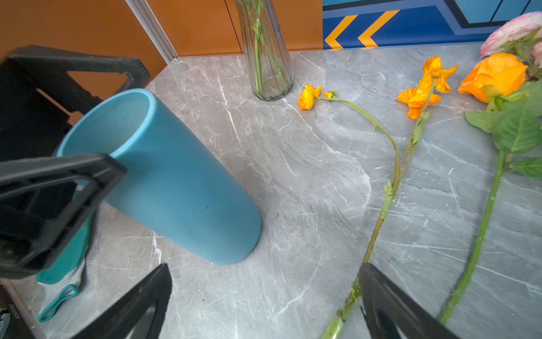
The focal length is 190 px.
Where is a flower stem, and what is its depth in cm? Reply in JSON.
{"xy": [463, 284], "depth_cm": 19.3}
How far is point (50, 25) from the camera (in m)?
0.50
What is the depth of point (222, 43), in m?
0.66
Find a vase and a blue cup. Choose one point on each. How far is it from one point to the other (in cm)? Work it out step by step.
Vase: pixel (266, 52), depth ≈ 37.5 cm
Blue cup: pixel (177, 192), depth ≈ 14.5 cm
Difference in the image plane ≈ 23.7 cm
Depth difference = 37.5 - 14.5 = 23.0 cm
Total distance = √(difference in the image plane² + depth difference²) = √(23.7² + 23.0²) = 33.0 cm
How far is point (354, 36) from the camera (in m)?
0.48
